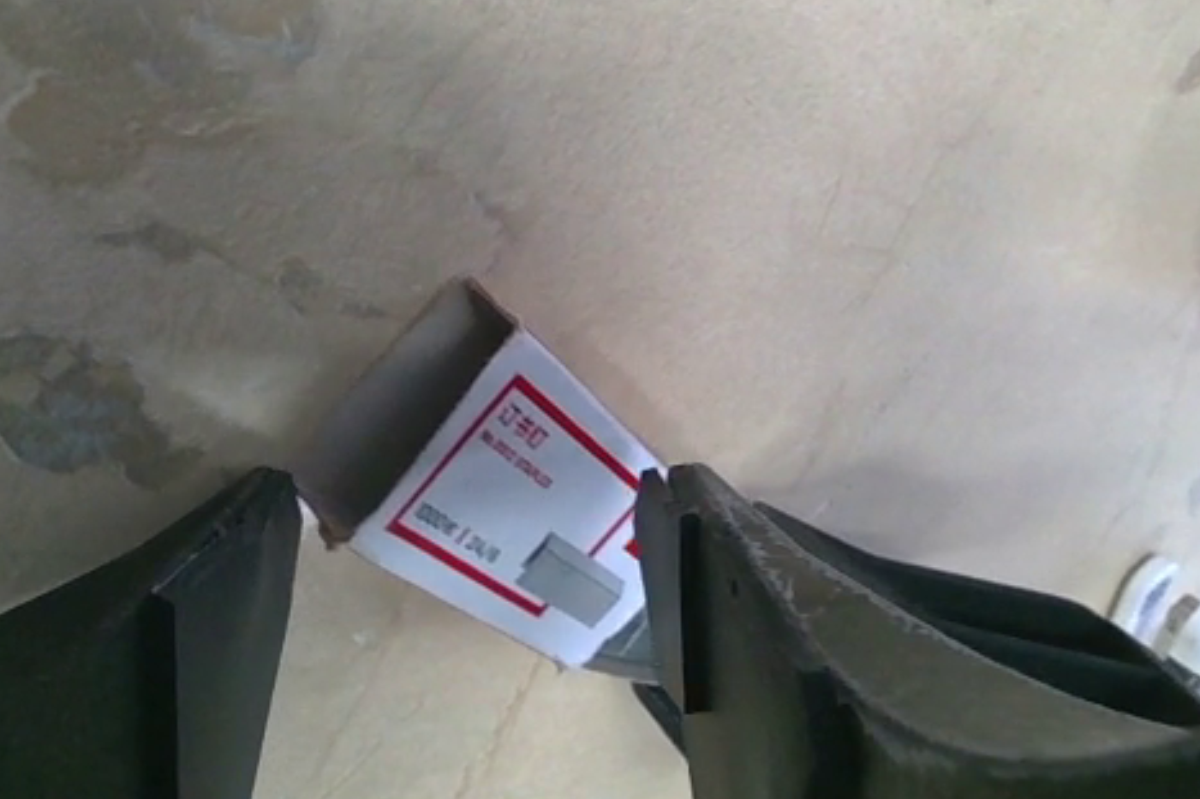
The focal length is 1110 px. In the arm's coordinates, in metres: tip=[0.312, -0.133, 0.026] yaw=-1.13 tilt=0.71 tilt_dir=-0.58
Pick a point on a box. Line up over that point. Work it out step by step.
Box: at (466, 471)
Going straight down, the gripper lands at: (428, 440)
Offset right in the image: about 0.006 m
Offset up in the image: about -0.007 m
Image right, in the arm's axes = (cos(yaw), sin(yaw)) = (cos(-1.13), sin(-1.13)) = (0.427, -0.904)
Image up, in the arm's axes = (-sin(yaw), cos(yaw)) = (0.904, 0.427)
Move = offset right * image right + offset up * image up = 0.006 * (0.427, -0.904) + (-0.007) * (0.904, 0.427) = (-0.004, -0.008) m
Goal = tip + move = (0.312, -0.133) + (-0.004, -0.008) = (0.308, -0.141) m
Distance to move = sqrt((-0.004)^2 + (-0.008)^2) = 0.009 m
Already lined up (within 0.02 m)? 0.009 < 0.02, so yes
